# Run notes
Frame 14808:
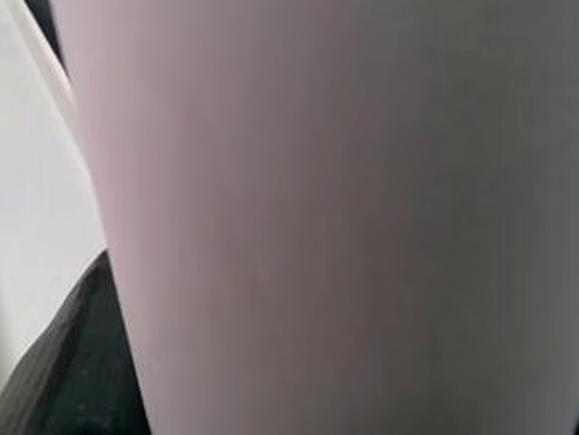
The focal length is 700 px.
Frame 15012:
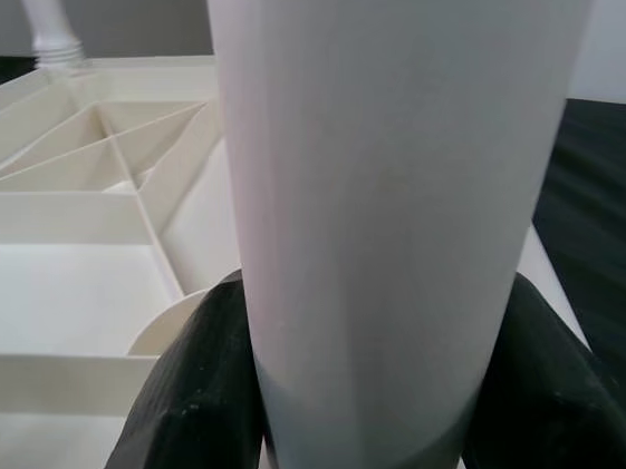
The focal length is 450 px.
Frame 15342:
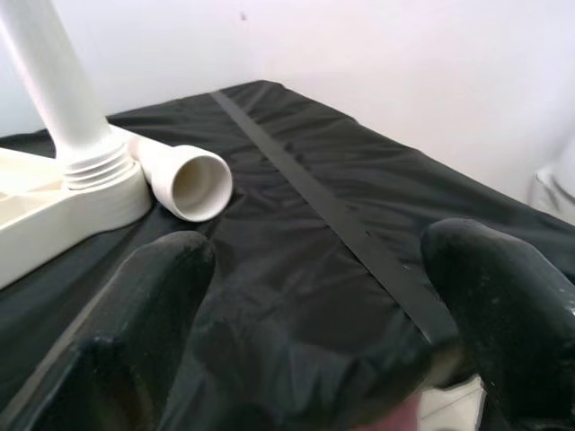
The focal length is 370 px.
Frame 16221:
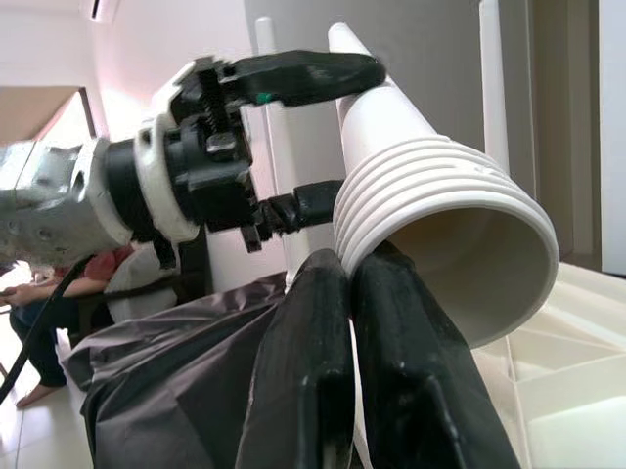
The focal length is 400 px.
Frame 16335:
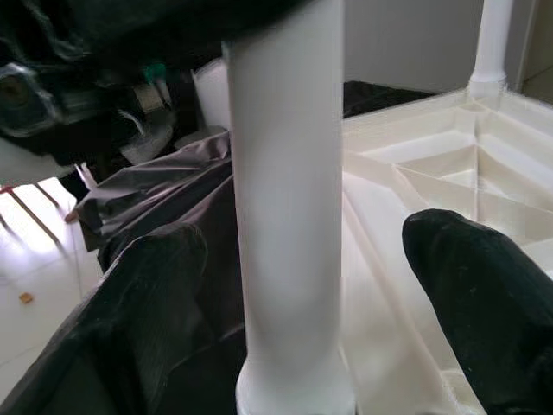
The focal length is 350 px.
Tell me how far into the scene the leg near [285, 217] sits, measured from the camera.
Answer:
Approximately 9.9 cm
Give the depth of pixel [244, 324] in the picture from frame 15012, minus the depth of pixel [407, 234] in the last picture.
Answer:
-3.4 cm
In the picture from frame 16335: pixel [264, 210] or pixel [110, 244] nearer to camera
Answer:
Pixel [264, 210]
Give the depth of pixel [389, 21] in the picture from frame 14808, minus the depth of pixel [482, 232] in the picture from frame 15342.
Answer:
-3.7 cm
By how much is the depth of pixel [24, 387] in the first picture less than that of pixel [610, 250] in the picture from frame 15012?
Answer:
22.8 cm
